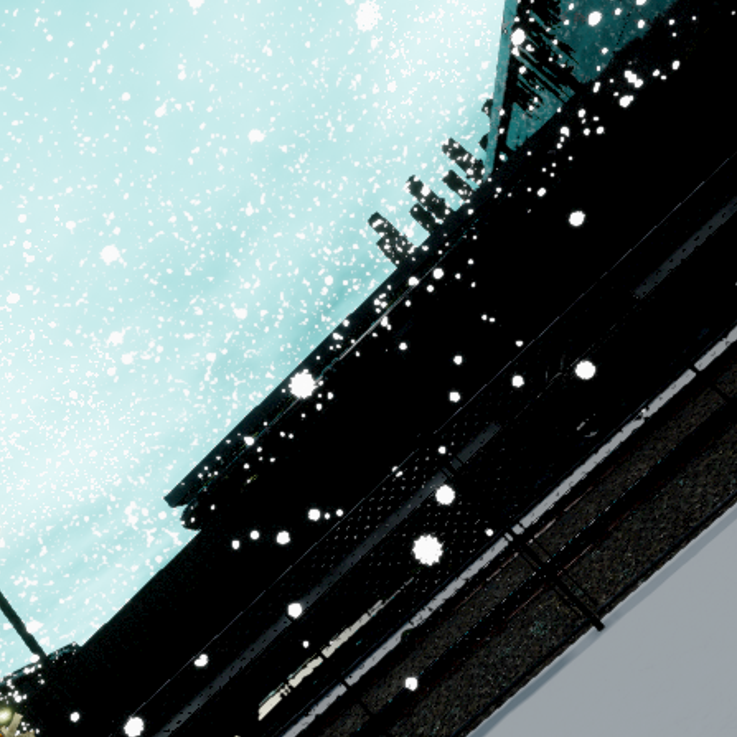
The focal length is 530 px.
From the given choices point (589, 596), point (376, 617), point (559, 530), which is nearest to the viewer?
point (589, 596)

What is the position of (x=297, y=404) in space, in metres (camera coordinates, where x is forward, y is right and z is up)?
(27.46, -3.74, -2.06)

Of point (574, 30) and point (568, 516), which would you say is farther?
point (574, 30)

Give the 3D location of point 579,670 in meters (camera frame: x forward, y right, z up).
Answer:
(4.02, 1.68, -2.42)

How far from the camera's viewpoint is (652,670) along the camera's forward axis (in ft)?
11.0

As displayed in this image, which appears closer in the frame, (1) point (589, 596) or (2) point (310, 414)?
(1) point (589, 596)

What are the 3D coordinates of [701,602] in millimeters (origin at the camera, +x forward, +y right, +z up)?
(3591, 2320, -1651)

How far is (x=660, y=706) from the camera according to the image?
9.84 feet

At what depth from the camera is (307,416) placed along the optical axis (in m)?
29.0

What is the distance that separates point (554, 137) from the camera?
28955 millimetres

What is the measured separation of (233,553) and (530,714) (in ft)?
25.1

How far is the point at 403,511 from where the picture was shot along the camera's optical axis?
9.87 m

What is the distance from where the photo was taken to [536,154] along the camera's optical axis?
94.4ft

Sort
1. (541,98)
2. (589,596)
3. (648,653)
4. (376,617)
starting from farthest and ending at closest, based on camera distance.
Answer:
(541,98) → (376,617) → (589,596) → (648,653)

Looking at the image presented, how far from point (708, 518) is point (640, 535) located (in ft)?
2.74

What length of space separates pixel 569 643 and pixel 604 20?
2837 cm

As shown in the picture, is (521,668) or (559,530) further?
(559,530)

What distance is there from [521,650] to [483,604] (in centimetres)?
212

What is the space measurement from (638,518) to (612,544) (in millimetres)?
386

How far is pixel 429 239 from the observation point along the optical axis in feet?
93.3

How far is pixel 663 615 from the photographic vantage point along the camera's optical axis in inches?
150

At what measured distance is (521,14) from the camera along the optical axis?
27875mm

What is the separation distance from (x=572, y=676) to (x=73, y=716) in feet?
33.4
